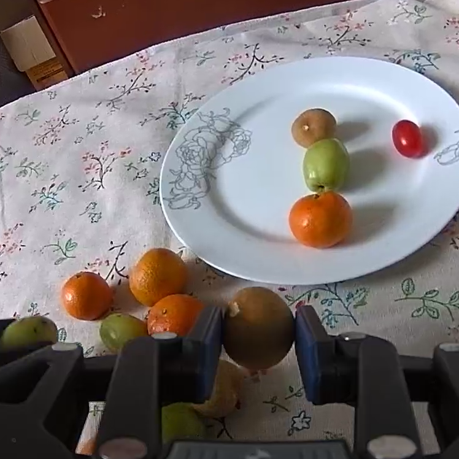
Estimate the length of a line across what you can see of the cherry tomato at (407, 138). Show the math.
True span ≈ 2.6 cm
Edges: (400, 120), (416, 158)
Span in pixels = √((416 - 400)² + (158 - 120)²) = 41 px
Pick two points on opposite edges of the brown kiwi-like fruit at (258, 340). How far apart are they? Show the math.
True span ≈ 2.6 cm
Edges: (258, 287), (258, 370)
Span in pixels = 370 - 287 = 83 px
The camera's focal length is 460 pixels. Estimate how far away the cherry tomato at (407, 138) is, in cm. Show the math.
Depth = focal length · true span / span in pixels = 460 · 2.6 / 41 = 29.2 cm
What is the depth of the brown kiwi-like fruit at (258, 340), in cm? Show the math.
Depth = focal length · true span / span in pixels = 460 · 2.6 / 83 = 14.4 cm
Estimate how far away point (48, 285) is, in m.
0.289
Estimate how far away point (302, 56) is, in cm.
37.1
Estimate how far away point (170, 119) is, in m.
0.372
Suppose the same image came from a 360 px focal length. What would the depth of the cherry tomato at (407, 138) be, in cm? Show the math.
Depth = focal length · true span / span in pixels = 360 · 2.6 / 41 = 22.8 cm
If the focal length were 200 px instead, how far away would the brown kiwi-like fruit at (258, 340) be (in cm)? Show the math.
Depth = focal length · true span / span in pixels = 200 · 2.6 / 83 = 6.3 cm
